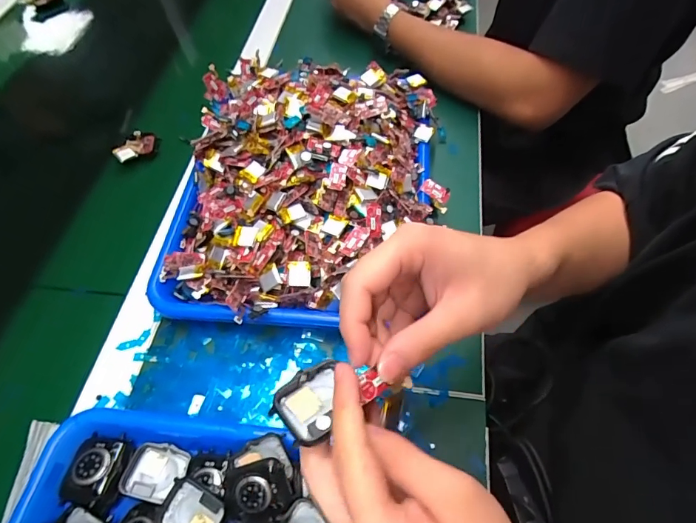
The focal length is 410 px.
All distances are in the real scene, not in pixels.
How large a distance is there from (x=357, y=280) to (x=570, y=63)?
1.269 feet

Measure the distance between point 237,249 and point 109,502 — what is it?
208mm

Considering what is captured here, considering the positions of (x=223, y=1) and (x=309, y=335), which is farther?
(x=223, y=1)

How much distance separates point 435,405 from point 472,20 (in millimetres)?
578

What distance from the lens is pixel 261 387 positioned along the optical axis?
35.9cm

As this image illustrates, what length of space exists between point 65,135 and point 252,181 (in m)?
1.225

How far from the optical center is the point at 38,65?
46.44 inches

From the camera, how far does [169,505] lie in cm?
29.7

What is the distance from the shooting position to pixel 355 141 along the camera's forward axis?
39.1 cm

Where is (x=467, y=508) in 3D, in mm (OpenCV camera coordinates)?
(55, 113, 187)

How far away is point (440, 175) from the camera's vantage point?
0.515 metres

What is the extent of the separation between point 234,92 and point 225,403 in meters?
0.350

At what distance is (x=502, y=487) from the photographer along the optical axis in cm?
37.6

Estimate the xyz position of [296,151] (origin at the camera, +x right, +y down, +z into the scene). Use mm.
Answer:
(-46, -102, 389)

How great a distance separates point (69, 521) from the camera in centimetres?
30.4

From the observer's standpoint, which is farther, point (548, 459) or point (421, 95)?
point (421, 95)

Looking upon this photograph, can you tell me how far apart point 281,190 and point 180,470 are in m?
0.242

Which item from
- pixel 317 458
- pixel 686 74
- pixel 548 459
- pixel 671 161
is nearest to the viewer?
pixel 317 458

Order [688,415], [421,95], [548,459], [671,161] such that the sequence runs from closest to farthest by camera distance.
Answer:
[688,415]
[671,161]
[548,459]
[421,95]

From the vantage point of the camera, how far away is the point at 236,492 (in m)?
0.287

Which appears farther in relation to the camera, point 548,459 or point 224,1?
point 224,1

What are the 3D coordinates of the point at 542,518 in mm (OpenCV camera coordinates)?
(174, 229, 357)

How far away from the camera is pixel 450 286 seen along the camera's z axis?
22.4 cm
